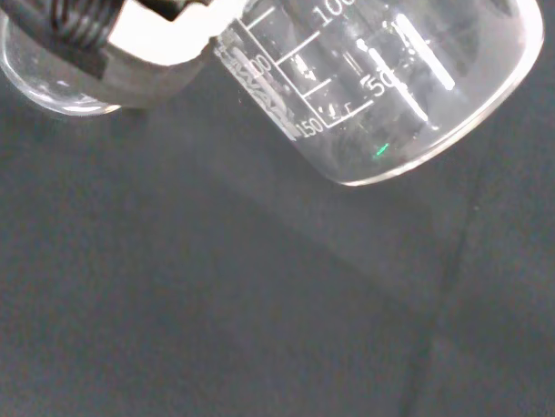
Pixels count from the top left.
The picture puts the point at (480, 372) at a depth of 322 millimetres.
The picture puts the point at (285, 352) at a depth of 273 millimetres.
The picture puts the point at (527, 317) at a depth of 345 millimetres.
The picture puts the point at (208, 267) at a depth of 264 millimetres.
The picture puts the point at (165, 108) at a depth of 268 millimetres.
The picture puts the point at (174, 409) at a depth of 247 millimetres.
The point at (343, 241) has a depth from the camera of 298 millimetres.
